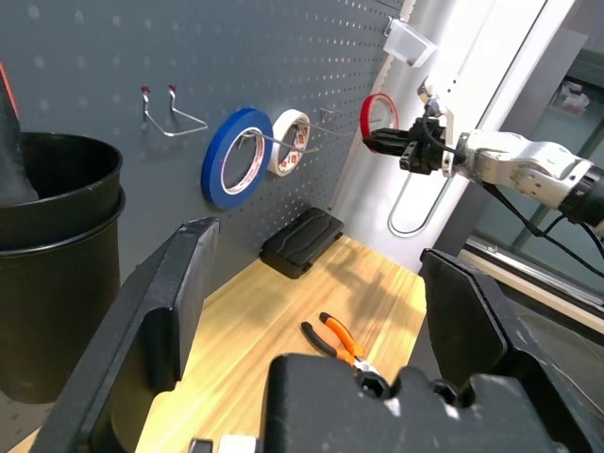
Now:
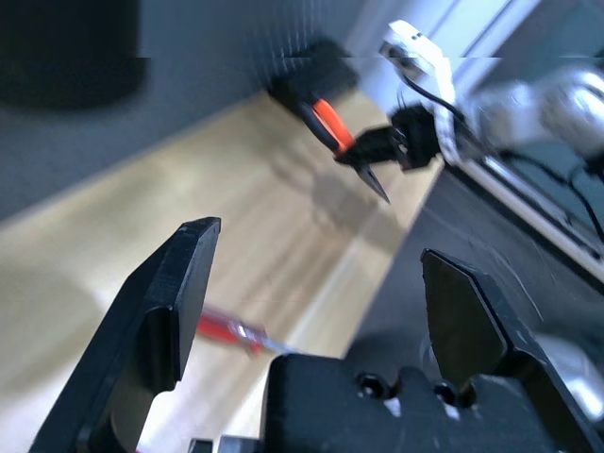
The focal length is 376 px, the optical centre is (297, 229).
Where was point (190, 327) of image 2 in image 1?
on the gripper
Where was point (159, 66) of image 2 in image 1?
hidden
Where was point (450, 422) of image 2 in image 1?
on the gripper
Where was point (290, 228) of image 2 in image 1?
hidden
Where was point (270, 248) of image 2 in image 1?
hidden
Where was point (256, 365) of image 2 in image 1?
out of view
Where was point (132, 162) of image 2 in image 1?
hidden
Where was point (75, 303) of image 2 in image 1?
out of view
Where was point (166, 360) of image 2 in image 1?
on the gripper
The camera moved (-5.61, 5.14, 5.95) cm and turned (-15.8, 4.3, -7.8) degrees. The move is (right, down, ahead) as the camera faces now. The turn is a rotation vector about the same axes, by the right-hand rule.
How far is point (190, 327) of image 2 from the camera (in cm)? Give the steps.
In image 1: it moves with the camera, so can't triangulate
Depth by eye ≈ 9.4 cm
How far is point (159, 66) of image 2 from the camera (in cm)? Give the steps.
In image 1: hidden, so can't triangulate
Depth by eye ≈ 30.7 cm
